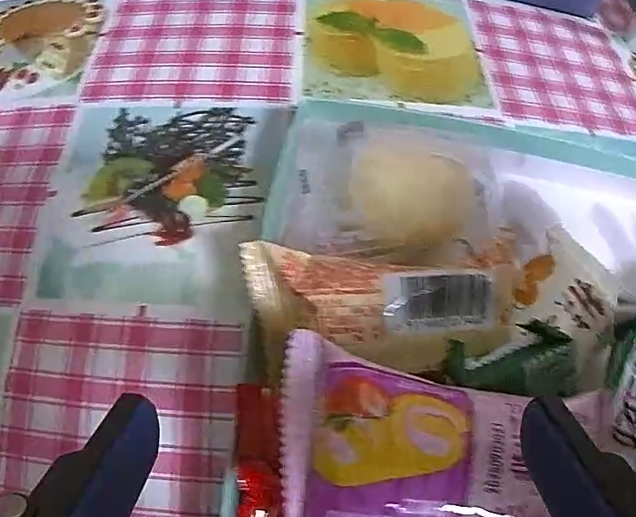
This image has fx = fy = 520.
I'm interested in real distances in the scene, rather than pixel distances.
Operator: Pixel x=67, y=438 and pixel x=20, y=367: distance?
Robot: 4.1 centimetres
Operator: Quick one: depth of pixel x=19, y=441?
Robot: 19.2 centimetres
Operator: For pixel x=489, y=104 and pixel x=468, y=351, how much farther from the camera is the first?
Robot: 12.6 centimetres
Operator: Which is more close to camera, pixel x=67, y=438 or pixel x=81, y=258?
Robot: pixel x=67, y=438
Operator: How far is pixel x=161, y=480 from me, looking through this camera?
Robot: 19.2 centimetres
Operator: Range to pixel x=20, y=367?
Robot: 20.7 centimetres
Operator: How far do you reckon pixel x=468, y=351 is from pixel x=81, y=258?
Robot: 18.0 centimetres
